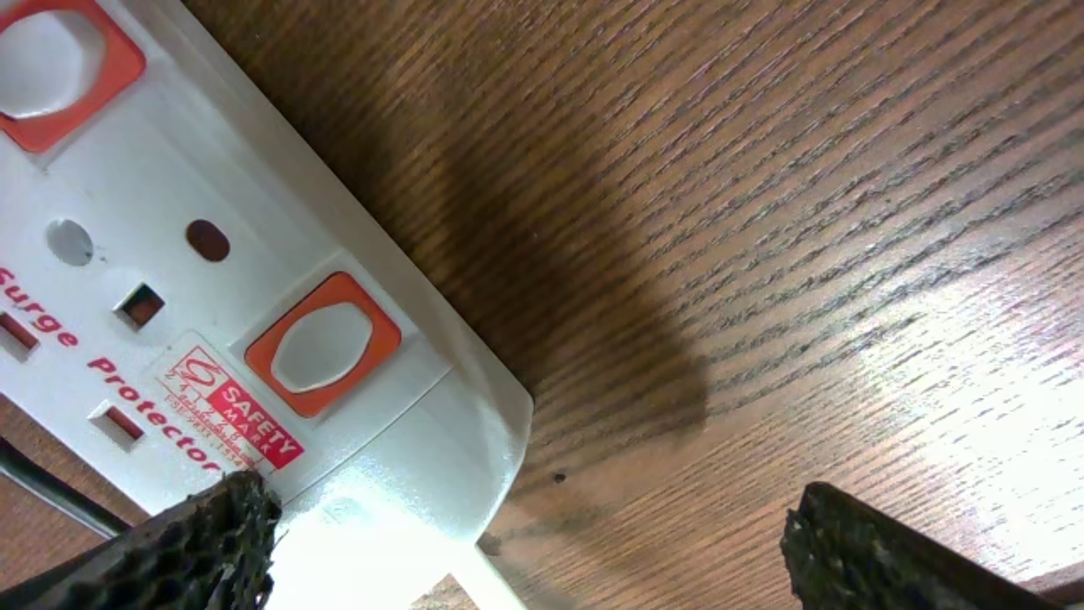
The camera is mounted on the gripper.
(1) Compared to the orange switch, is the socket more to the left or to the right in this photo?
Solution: Left.
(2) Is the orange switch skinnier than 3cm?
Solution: Yes.
